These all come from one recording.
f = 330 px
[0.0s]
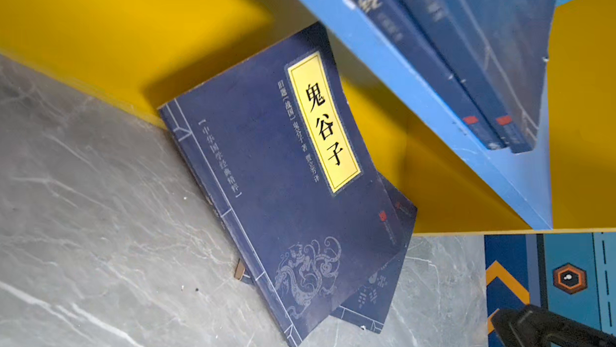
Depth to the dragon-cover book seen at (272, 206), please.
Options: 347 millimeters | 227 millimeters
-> 227 millimeters
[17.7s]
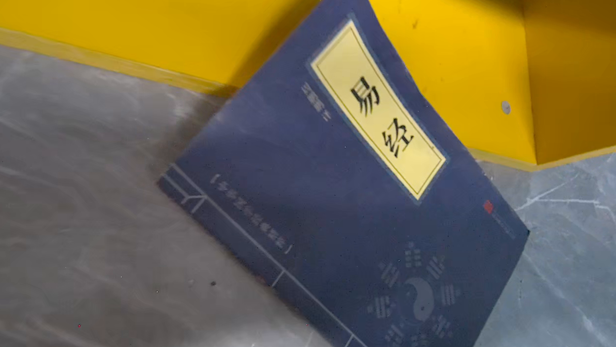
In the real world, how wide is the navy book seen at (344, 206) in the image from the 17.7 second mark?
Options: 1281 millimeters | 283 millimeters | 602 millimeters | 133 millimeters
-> 133 millimeters
